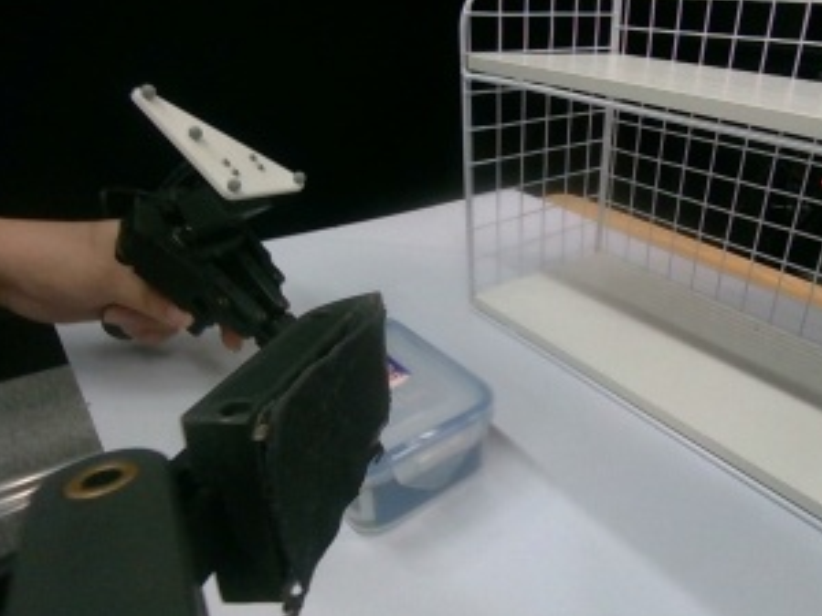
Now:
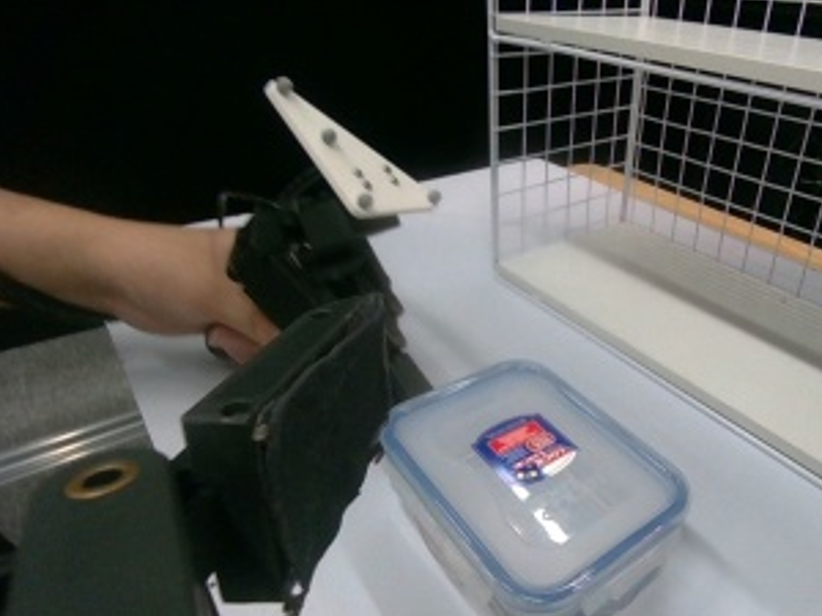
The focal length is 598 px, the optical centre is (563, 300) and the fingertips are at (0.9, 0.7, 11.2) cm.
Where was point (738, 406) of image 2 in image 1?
[712, 434]
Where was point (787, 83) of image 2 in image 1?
[751, 122]
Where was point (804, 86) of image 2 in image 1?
[767, 124]
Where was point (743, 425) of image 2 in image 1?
[717, 453]
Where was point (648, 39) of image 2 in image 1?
[616, 78]
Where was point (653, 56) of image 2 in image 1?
[622, 94]
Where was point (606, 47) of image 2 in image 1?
[576, 86]
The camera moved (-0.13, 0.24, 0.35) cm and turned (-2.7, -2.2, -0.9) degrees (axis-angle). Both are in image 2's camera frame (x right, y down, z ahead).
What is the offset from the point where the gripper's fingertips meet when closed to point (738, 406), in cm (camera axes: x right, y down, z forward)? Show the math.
In image 1: (712, 434)
Lens distortion: small
Corrected for the turn = (712, 434) rotated by (2.7, 2.2, 0.9) degrees = (733, 408)
Shift in x = 733 - 738 = -5 px, too small to triangulate
Depth by eye ≈ 34.9 cm
Right of the camera = (x - centre x) × depth / focal length = (738 - 563) × 34.9 / 598 = 10.2 cm
Down from the camera = (y - centre y) × depth / focal length = (406 - 300) × 34.9 / 598 = 6.2 cm
Offset = (right, down, depth) - fingertips = (10.2, 6.2, 34.9) - (0.9, 0.7, 11.2) = (9.3, 5.5, 23.7) cm
Would the fingertips close on that exact spot? no
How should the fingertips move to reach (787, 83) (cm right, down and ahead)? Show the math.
In image 1: (751, 122)
Lens distortion: small
Corrected for the turn = (751, 122) rotated by (2.7, 2.2, 0.9) degrees = (783, 92)
Shift in y = 92 - 83 = 9 px, too small to triangulate
Depth by eye ≈ 26.3 cm
Right of the camera = (x - centre x) × depth / focal length = (787 - 563) × 26.3 / 598 = 9.9 cm
Down from the camera = (y - centre y) × depth / focal length = (83 - 300) × 26.3 / 598 = -9.5 cm
Offset = (right, down, depth) - fingertips = (9.9, -9.5, 26.3) - (0.9, 0.7, 11.2) = (9.0, -10.2, 15.1) cm
Would the fingertips close on that exact spot? no
